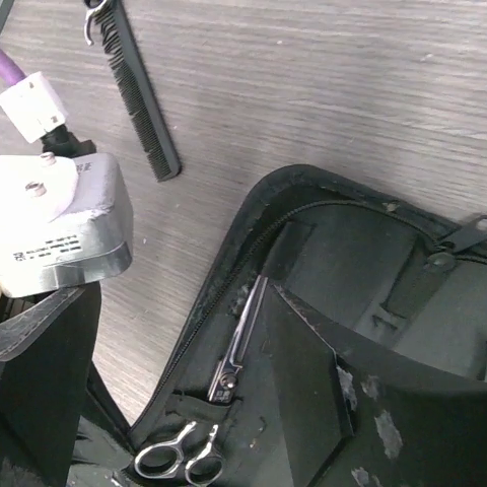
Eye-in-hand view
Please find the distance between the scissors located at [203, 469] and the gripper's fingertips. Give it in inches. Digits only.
7

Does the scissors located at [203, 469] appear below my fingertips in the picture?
yes

